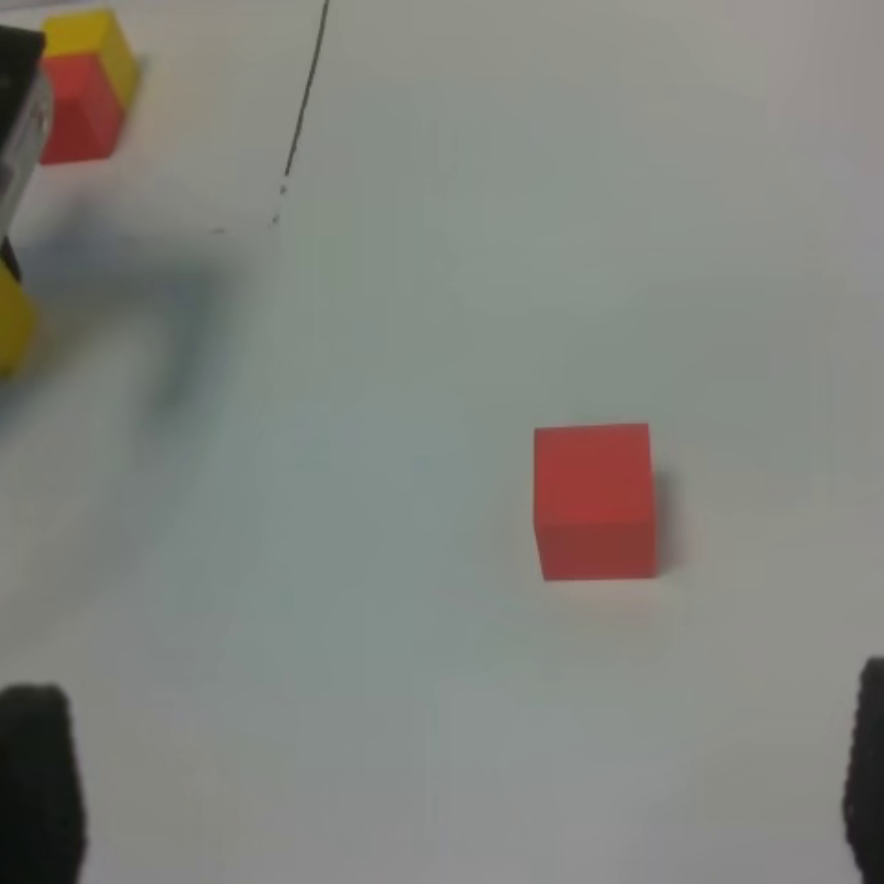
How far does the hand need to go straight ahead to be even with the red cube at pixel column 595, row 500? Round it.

0.24 meters

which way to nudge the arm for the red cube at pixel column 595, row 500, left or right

right

